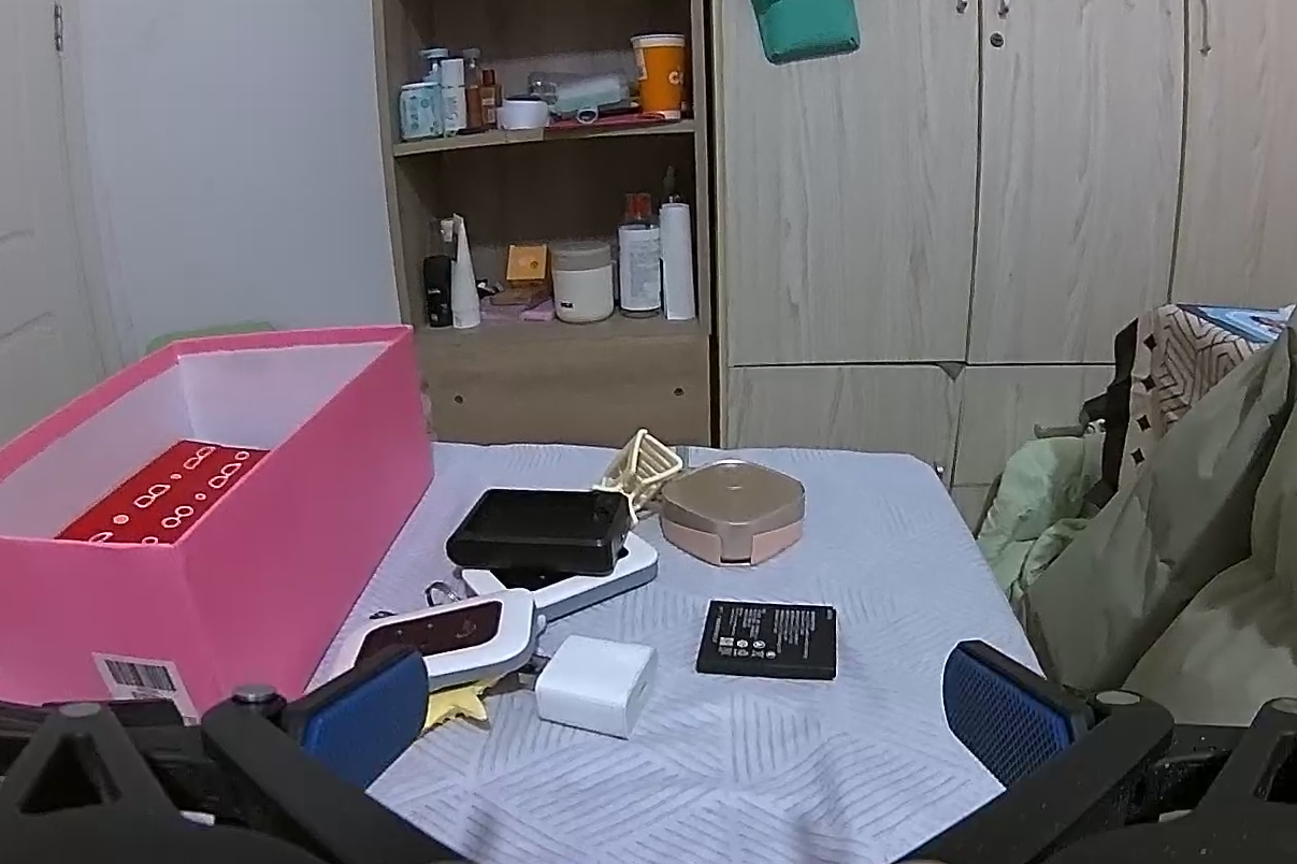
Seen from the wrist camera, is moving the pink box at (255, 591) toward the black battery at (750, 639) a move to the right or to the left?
Right.

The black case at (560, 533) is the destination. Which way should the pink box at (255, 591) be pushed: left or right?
Right.

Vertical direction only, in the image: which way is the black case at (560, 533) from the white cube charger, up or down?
Up.

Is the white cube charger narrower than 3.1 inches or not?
Yes.

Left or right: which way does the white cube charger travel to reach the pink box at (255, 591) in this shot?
Left.

